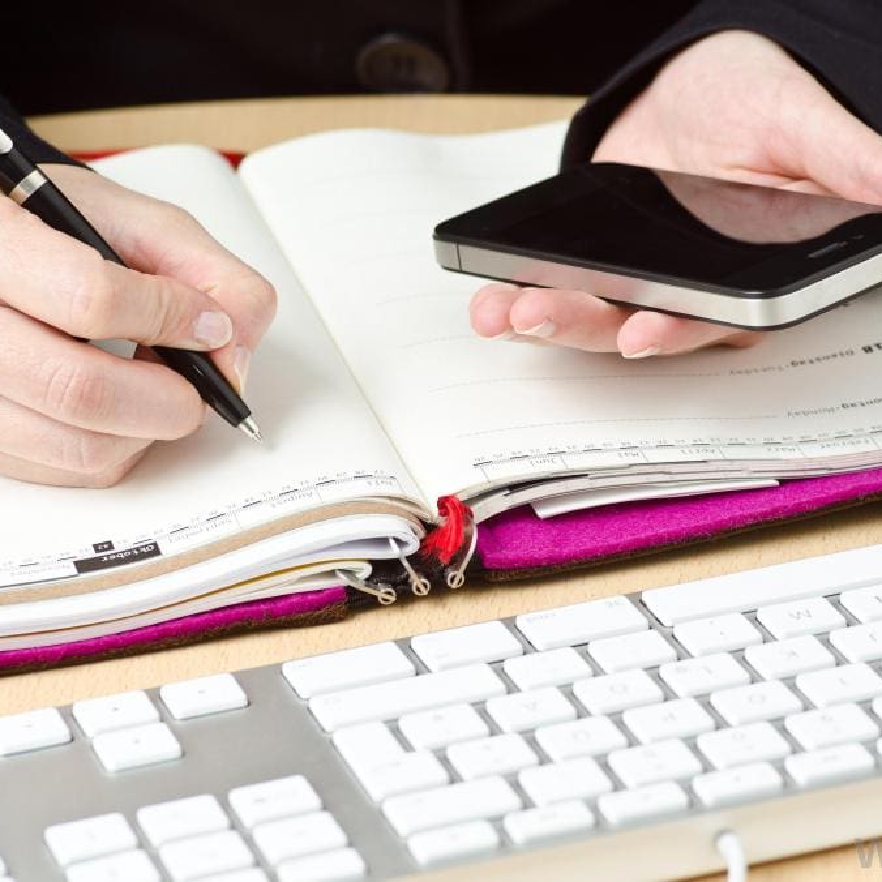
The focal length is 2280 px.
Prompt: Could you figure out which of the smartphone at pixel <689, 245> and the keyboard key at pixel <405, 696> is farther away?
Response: The smartphone.

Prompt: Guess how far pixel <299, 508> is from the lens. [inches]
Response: 20.7 inches.

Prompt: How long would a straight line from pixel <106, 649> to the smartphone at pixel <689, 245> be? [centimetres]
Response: 16.9 centimetres.

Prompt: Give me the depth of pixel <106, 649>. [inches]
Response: 20.2 inches.

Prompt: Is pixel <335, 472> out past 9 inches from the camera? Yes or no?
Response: Yes.

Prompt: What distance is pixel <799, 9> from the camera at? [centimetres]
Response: 65.5 centimetres.

